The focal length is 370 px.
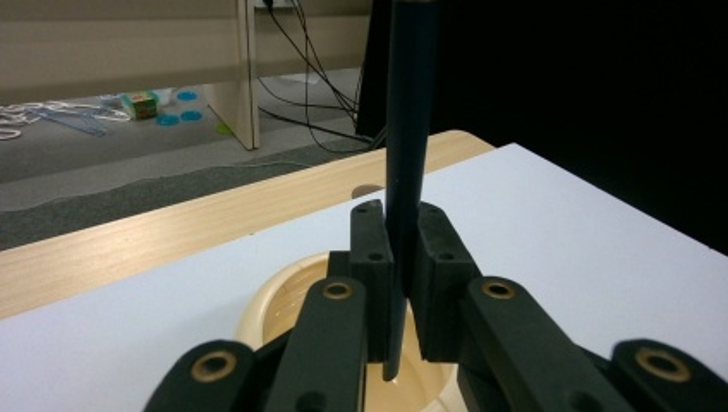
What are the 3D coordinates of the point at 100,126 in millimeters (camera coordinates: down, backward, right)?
(-369, -1698, -1211)

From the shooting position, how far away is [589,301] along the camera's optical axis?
31.1 centimetres

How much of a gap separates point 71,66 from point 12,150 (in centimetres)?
62.0

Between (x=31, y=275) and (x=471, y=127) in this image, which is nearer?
(x=31, y=275)

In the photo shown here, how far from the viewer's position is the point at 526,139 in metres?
1.005

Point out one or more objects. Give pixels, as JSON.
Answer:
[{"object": "stick", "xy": [407, 129]}]

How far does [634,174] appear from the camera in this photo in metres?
0.802

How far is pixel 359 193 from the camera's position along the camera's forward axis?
42.9cm

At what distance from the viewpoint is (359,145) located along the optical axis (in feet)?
5.972

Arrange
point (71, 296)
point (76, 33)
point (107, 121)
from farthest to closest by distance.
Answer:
point (107, 121) → point (76, 33) → point (71, 296)

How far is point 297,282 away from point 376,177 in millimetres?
292

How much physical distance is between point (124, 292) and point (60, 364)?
5.6cm

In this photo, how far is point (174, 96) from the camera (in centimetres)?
200.2

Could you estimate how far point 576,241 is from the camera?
0.372m

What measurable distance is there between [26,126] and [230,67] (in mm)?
1017

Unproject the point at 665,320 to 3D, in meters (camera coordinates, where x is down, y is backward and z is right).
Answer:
(0.094, -0.304, 0.248)

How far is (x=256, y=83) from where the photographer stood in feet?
4.852

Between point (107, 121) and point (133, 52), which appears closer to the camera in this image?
point (133, 52)
